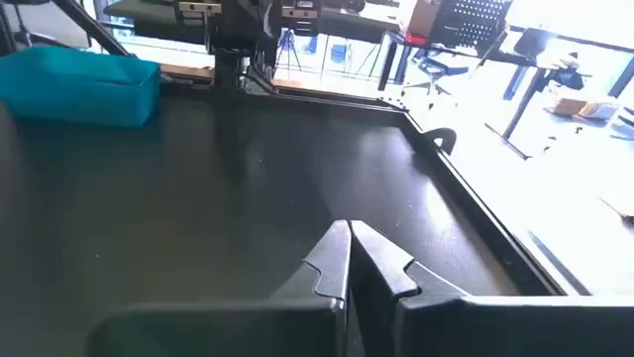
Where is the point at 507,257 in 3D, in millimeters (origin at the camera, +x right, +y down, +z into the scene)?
(219, 92, 379)

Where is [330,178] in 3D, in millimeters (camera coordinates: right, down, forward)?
(11, -3, 460)

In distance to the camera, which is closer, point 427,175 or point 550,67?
point 427,175

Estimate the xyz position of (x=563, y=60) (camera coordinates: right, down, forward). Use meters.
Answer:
(2.104, -1.040, 2.788)

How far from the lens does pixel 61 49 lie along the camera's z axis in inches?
19.72

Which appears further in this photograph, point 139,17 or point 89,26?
point 139,17

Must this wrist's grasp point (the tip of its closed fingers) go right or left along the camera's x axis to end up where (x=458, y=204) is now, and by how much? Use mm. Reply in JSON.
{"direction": "right", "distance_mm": 186}

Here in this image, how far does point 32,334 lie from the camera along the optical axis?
0.730 ft

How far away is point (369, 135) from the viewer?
60.8 cm

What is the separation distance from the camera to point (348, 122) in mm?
639

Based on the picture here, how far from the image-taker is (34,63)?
0.48 meters

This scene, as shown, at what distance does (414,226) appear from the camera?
40.4cm

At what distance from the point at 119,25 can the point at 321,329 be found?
1061mm

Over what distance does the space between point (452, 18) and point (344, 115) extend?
6.268ft

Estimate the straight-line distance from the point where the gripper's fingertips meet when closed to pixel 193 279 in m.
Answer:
0.22

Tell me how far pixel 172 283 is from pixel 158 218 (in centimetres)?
8.6

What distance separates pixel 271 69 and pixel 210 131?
0.913 feet

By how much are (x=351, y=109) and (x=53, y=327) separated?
564 millimetres

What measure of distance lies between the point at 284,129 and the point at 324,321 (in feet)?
1.77

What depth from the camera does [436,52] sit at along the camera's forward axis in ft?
7.34

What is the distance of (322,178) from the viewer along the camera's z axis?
456 millimetres

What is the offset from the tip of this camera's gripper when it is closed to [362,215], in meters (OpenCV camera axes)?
(0.038, 0.026, 0.292)

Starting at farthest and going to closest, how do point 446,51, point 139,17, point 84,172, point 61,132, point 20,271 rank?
point 446,51, point 139,17, point 61,132, point 84,172, point 20,271

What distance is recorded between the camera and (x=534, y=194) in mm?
2378

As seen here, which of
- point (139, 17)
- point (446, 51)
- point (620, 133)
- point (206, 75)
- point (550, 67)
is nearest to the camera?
point (206, 75)

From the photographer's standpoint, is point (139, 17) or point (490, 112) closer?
point (139, 17)

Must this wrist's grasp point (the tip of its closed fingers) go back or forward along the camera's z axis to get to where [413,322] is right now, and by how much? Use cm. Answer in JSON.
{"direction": "back", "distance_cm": 5.7}
